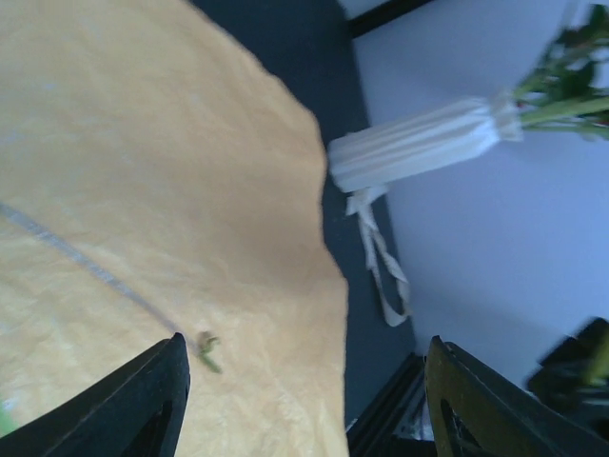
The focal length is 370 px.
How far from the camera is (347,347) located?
0.47 meters

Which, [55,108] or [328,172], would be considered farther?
[328,172]

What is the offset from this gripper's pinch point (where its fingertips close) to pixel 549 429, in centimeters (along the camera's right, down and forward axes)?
(3.5, -0.4, -4.2)

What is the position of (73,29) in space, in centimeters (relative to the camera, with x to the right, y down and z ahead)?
(-14.8, -12.8, 23.5)

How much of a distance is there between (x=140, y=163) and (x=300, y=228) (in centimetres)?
20.6

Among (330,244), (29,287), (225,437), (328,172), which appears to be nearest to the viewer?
(29,287)

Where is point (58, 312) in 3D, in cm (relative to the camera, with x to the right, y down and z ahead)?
(-13.1, 4.3, 19.5)

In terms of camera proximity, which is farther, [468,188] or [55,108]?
[468,188]

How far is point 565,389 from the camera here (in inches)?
6.13

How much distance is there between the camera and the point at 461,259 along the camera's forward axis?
73.5 centimetres

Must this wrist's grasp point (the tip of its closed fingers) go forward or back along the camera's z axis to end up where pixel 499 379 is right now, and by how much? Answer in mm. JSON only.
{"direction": "back", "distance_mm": 26}

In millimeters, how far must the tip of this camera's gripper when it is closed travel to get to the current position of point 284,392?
269

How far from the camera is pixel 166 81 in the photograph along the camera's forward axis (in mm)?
293

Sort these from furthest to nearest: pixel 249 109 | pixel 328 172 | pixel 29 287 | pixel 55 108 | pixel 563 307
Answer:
1. pixel 563 307
2. pixel 328 172
3. pixel 249 109
4. pixel 55 108
5. pixel 29 287

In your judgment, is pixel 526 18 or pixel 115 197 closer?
pixel 115 197

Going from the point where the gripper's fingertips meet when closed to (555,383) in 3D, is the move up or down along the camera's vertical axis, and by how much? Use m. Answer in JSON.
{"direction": "down", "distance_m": 0.032}

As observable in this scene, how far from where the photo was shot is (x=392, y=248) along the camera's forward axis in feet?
2.34

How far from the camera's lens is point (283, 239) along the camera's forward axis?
39.0 cm

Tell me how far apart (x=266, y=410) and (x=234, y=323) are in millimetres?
83

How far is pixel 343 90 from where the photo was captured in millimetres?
658

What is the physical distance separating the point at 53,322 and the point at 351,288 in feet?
1.25

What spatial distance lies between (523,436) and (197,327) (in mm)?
249

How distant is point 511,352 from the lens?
700 millimetres

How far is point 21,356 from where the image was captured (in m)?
0.18

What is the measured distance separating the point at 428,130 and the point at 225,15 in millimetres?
268

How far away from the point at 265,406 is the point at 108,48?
300 mm

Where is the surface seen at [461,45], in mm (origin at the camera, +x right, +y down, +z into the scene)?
(303, -362, 721)
